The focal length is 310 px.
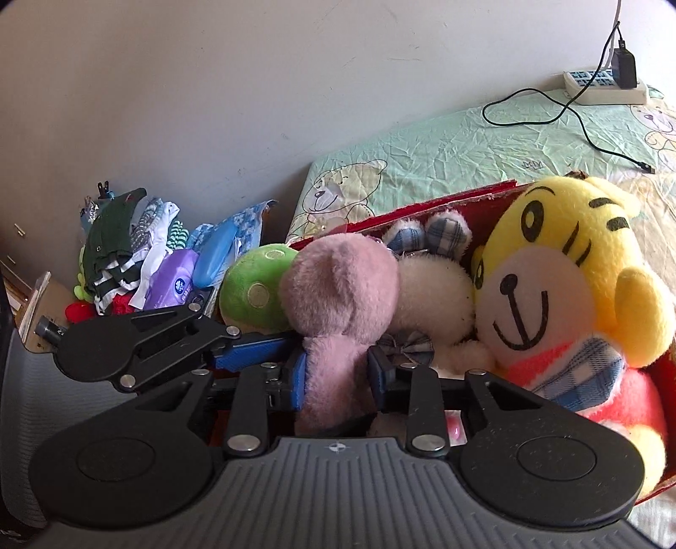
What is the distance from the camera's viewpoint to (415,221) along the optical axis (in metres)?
0.194

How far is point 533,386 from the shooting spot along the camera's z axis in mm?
108

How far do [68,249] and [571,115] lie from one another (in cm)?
166.9

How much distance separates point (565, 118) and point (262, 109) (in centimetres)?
54.5

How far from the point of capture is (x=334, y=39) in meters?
0.424

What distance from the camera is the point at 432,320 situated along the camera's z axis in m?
0.169

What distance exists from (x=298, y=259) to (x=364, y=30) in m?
0.484

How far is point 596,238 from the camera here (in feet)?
0.307

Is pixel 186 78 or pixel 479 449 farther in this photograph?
pixel 186 78

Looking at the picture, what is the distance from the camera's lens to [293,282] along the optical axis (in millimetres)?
131

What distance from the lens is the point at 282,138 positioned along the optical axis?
0.592 metres

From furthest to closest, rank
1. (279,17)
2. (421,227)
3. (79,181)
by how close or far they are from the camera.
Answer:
(79,181) > (279,17) > (421,227)

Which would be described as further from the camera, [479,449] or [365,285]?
[365,285]

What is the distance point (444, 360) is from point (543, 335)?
64mm

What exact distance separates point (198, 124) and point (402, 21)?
0.453 m

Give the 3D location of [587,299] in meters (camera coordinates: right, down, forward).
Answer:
(0.098, 0.010, 0.096)

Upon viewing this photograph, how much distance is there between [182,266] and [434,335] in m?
0.500

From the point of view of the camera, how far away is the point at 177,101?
524mm

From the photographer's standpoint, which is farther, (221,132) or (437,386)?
(221,132)

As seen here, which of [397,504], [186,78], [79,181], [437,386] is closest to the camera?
[397,504]

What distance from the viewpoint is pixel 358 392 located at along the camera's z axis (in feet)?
0.390

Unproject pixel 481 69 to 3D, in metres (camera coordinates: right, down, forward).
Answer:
(0.249, -0.358, 0.424)

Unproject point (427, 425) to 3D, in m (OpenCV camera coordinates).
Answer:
(0.019, 0.033, 0.062)
